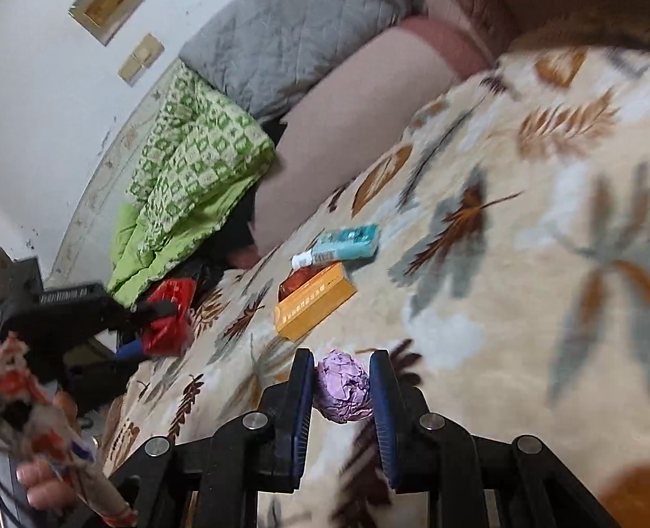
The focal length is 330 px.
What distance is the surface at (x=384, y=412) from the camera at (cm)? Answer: Close to 8.4 centimetres.
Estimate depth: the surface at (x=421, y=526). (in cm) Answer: The depth is 12.2 centimetres.
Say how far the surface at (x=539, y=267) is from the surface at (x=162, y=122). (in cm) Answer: Roughly 96.4 centimetres.
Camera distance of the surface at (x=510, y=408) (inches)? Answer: Roughly 5.4 inches.
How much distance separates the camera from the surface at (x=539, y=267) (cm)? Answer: Roughly 18.1 centimetres from the viewpoint.
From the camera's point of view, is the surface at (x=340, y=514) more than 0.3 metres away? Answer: no
